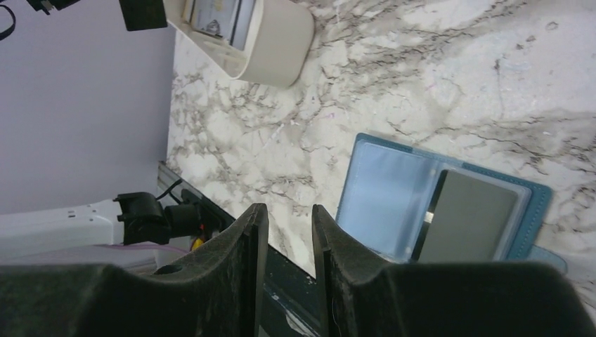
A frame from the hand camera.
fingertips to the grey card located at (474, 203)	15.2 centimetres
